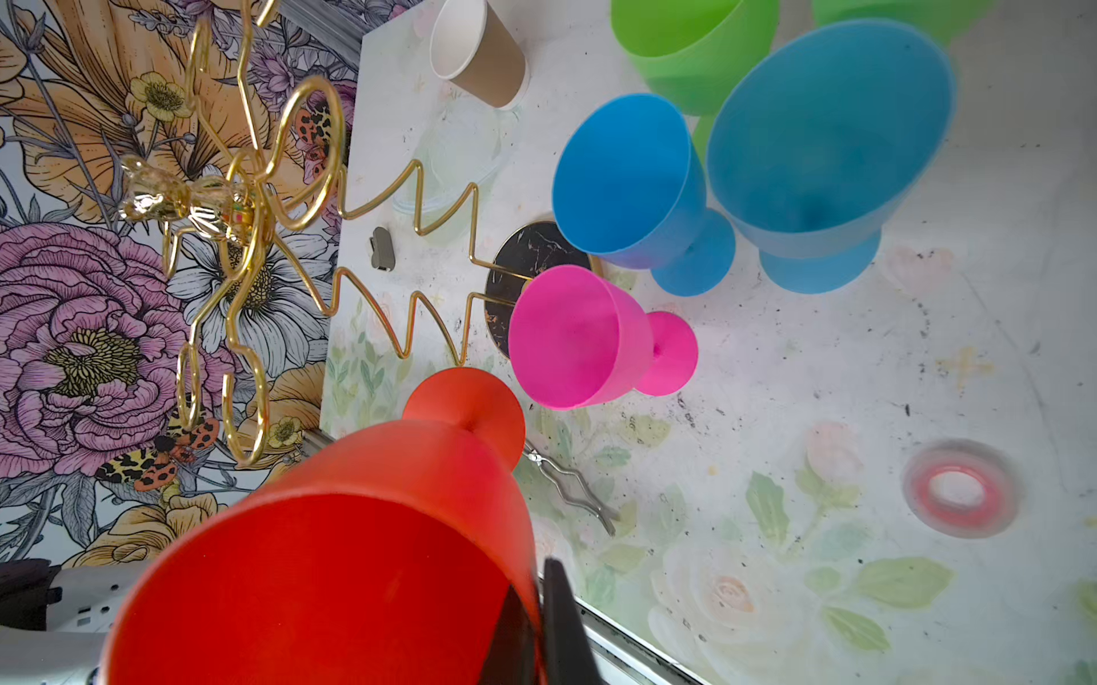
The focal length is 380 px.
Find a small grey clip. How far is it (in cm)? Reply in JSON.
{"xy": [383, 260], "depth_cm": 61.6}
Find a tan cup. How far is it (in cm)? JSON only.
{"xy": [477, 58], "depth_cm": 40.3}
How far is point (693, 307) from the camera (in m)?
0.348
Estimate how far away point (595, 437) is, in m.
0.403
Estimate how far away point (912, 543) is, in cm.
26.0
